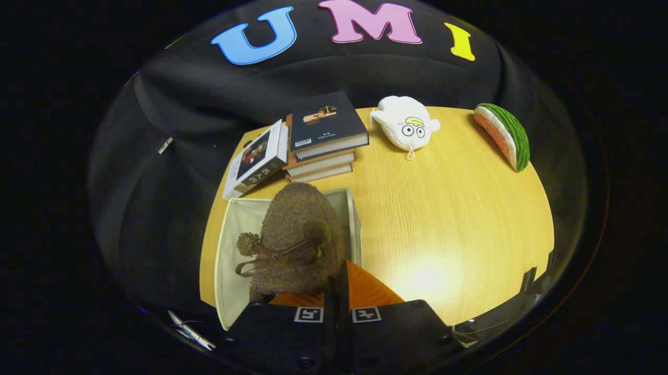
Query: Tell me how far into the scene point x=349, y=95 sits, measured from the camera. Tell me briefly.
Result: Roughly 23.4 in from the viewpoint.
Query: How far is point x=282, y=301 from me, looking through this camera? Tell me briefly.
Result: It's roughly 3.0 in from the lens.
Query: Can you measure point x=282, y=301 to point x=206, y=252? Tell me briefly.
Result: Roughly 20.3 in in a straight line.
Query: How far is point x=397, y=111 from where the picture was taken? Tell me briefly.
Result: That's 14.7 in.
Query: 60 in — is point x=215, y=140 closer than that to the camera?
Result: yes
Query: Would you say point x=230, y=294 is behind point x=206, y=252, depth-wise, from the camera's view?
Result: no
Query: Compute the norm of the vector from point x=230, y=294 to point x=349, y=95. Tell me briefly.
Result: Around 31.2 in, point to point.
